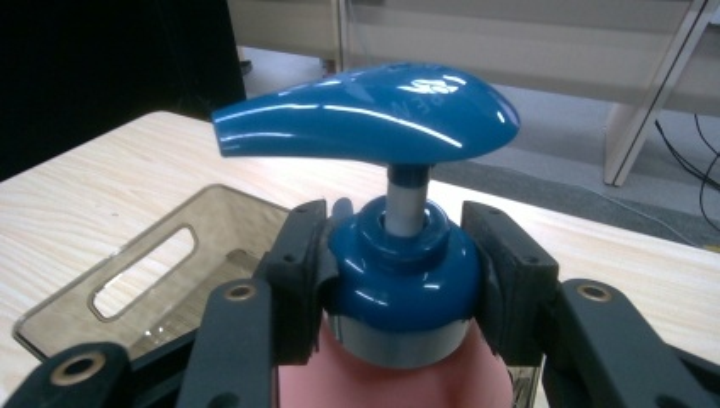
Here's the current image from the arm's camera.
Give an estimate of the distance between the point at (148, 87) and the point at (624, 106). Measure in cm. 188 centimeters.
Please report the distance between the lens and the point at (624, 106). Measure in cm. 156 centimeters.
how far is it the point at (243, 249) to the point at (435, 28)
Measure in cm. 142 centimeters.
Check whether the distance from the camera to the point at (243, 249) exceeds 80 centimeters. No.
